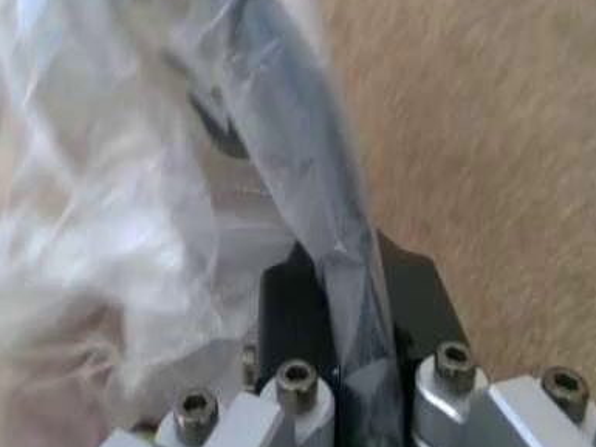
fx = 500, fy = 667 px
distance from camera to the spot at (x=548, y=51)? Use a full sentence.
The spot at (x=548, y=51) is at a depth of 33.5 centimetres.
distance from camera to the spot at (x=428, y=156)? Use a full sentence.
The spot at (x=428, y=156) is at a depth of 35.5 centimetres.
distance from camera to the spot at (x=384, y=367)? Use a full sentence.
The spot at (x=384, y=367) is at a depth of 9.6 centimetres.
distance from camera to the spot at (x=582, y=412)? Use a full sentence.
The spot at (x=582, y=412) is at a depth of 8.4 centimetres.
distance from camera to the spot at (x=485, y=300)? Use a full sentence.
The spot at (x=485, y=300) is at a depth of 32.2 centimetres.
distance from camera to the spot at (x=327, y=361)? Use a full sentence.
The spot at (x=327, y=361) is at a depth of 9.8 centimetres.
